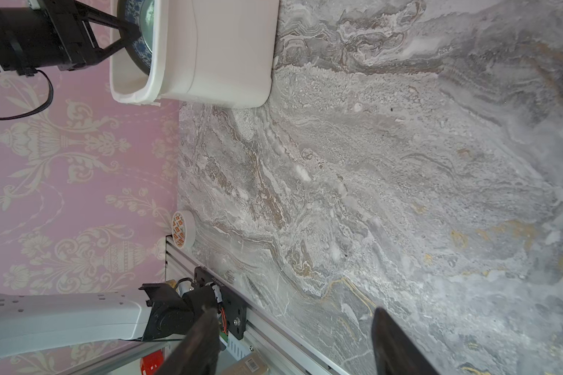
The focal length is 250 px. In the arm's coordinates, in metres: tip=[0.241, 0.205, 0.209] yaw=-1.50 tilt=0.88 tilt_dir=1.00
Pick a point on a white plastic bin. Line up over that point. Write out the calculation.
White plastic bin: at (216, 6)
Where the gripper would land: (437, 243)
Error right in the picture ~ -0.210 m
Error up in the picture ~ 0.257 m
Picture right, in the arm's axes = (cos(yaw), sin(yaw)) = (cos(-1.50), sin(-1.50)) = (0.071, -0.997)
Picture up, in the arm's axes = (-sin(yaw), cos(yaw)) = (0.997, 0.071)
Move = error right * picture right + error up * picture up = -0.210 * (0.071, -0.997) + 0.257 * (0.997, 0.071) = (0.241, 0.228) m
Goal = tip + move = (0.241, 0.205) + (0.241, 0.228) = (0.482, 0.433) m
Length of the move = sqrt(0.241**2 + 0.228**2) = 0.332 m
Lined up to begin with (within 0.02 m)? 0.332 >= 0.02, so no
